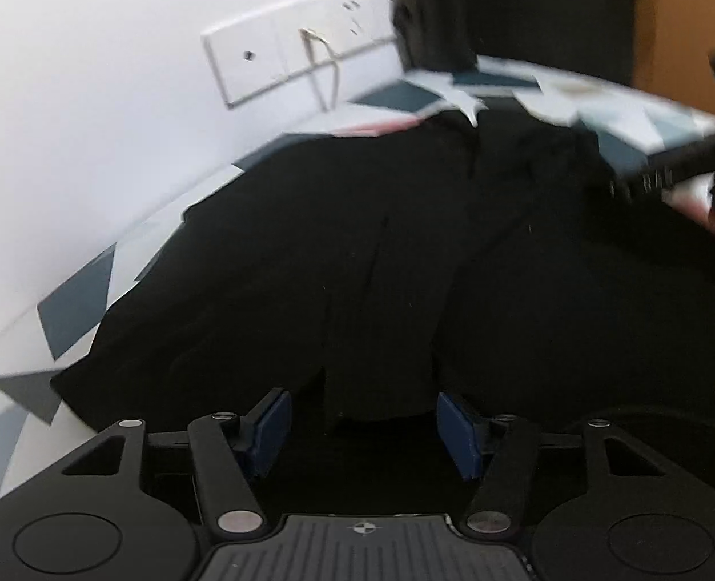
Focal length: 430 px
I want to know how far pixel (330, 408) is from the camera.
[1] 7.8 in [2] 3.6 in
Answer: [1]
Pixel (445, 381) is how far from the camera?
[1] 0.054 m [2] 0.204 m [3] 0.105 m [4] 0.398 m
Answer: [2]
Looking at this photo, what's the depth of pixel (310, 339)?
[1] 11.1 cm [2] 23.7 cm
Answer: [2]
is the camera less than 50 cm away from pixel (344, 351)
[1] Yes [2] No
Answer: [1]
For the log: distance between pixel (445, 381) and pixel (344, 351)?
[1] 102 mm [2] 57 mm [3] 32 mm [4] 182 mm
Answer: [2]
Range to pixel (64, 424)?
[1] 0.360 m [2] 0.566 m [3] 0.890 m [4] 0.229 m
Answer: [4]
